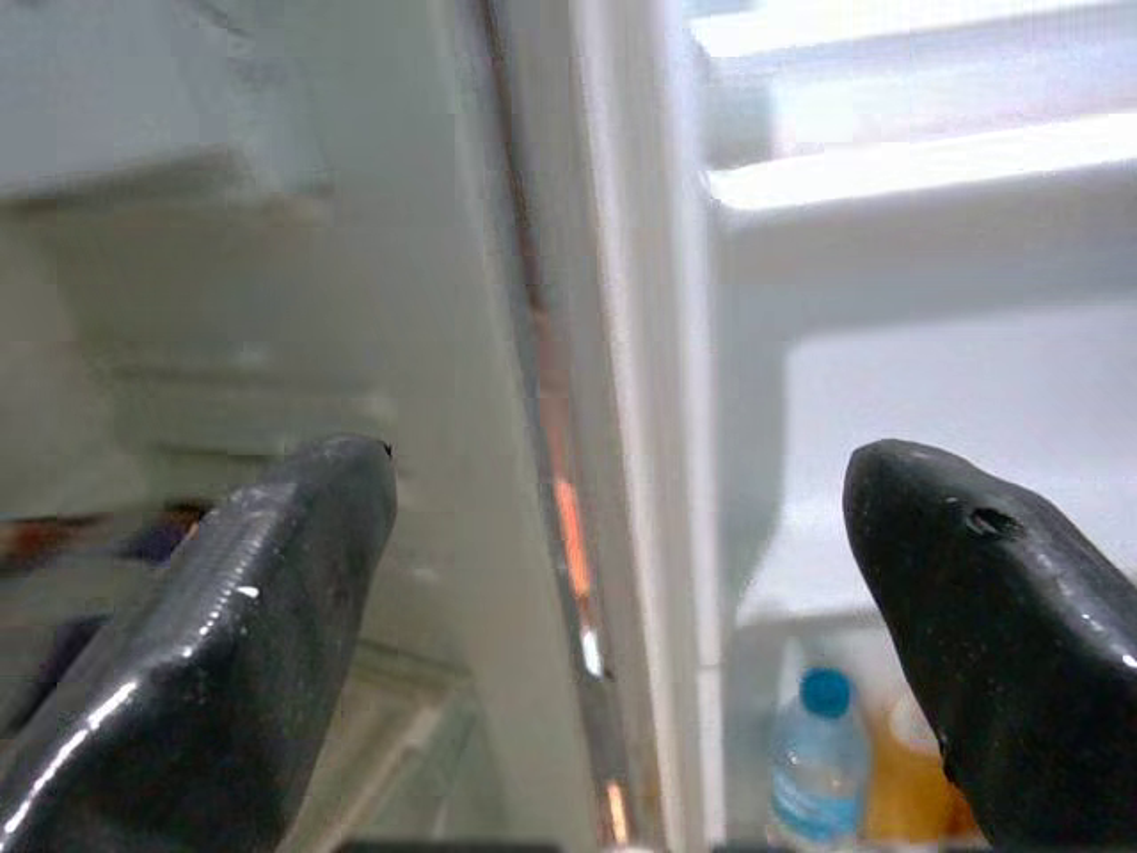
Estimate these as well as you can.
Would you say the blue cap @ [826, 692] is narrower than 6.6 centimeters? (Y/N)
Answer: Y
In the wrist camera's frame, what's the left/right, up/down and forward/back translation from the blue-capped bottle @ [819, 745] to the blue cap @ [826, 692]? Give it in centimetres.
Answer: right: 0.4, up: 3.2, back: 0.1
